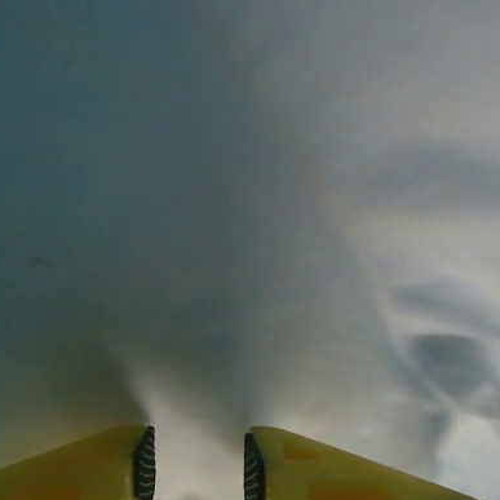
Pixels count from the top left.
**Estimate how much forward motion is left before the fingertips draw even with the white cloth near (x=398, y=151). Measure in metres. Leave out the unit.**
0.026

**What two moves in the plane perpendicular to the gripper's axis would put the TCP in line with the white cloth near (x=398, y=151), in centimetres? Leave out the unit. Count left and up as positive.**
[-3.7, 4.9]

